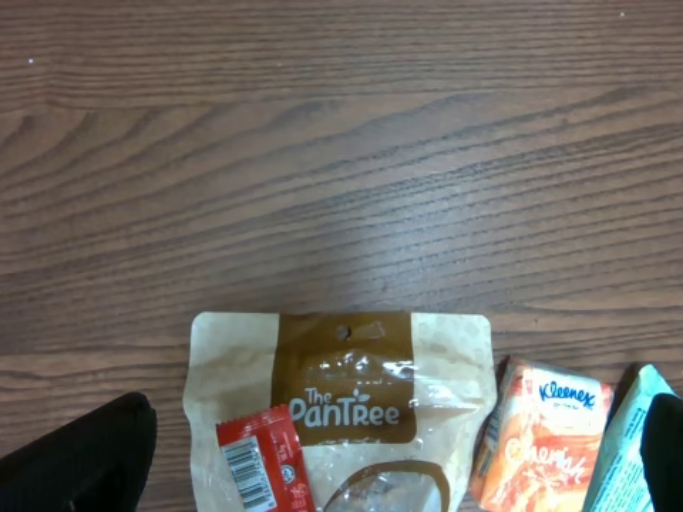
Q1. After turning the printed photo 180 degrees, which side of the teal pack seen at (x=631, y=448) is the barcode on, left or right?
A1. right

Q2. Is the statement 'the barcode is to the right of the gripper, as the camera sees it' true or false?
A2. false

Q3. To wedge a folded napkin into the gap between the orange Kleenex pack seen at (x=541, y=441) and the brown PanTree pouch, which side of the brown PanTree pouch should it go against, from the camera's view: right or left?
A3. right

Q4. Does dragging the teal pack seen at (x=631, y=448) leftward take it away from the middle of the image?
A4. no

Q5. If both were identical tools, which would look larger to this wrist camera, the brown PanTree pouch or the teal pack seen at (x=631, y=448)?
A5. the teal pack

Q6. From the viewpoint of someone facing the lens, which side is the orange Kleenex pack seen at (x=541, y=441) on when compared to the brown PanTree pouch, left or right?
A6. left

